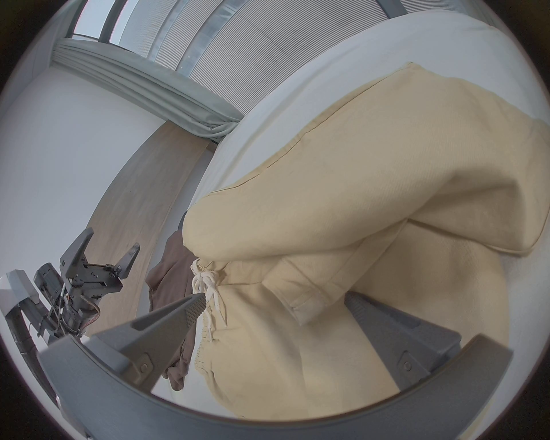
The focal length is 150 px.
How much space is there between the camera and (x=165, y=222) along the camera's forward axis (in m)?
0.718

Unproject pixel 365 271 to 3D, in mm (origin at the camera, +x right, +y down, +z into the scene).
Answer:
(56, 32, 80)

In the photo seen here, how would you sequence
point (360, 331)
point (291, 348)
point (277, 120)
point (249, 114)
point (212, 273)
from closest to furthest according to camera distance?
1. point (360, 331)
2. point (291, 348)
3. point (212, 273)
4. point (277, 120)
5. point (249, 114)

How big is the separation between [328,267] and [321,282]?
1.2 cm

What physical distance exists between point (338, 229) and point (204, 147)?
1.241 meters

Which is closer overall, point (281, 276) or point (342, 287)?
point (342, 287)

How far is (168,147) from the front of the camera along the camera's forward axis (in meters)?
0.814

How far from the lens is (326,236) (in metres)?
0.067

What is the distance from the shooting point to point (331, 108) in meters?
0.173

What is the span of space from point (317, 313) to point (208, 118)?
4.029 feet

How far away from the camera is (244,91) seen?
84.5 centimetres

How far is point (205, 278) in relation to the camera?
0.186 meters

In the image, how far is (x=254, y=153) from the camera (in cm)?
32.7

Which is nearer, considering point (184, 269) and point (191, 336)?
point (191, 336)

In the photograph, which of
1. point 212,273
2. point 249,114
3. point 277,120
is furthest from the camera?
point 249,114

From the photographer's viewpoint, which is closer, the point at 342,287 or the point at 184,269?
the point at 342,287

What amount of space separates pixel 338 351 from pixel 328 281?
0.046 metres

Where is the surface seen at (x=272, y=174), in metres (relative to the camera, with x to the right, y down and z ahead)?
(-0.002, -0.070, 0.221)

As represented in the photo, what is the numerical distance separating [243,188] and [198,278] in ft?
0.546

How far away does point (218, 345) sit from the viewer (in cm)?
13.6

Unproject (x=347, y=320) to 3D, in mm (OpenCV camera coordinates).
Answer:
(47, 64, 78)

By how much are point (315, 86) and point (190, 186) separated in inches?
35.02

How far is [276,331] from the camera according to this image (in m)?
0.106
